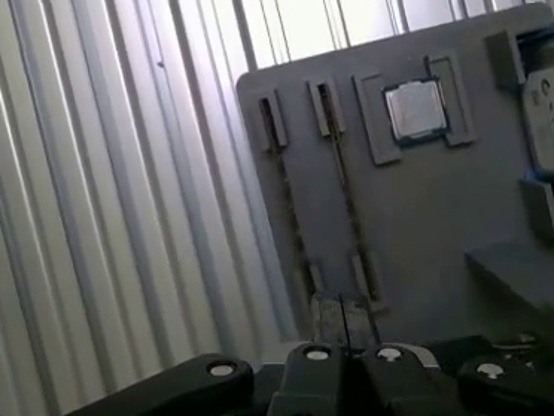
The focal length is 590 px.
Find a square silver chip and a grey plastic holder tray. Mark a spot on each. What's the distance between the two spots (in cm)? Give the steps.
Square silver chip: at (417, 108), depth: about 35.9 cm
Grey plastic holder tray: at (434, 205), depth: about 37.1 cm
Offset across the image: about 6.2 cm
Depth offset = 37.1 - 35.9 = 1.2 cm
Distance = sqrt(offset across the image^2 + depth offset^2) = sqrt(6.2^2 + 1.2^2) = 6.3 cm
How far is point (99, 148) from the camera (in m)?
0.38
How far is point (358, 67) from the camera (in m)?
0.37
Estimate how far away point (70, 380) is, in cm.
37.9
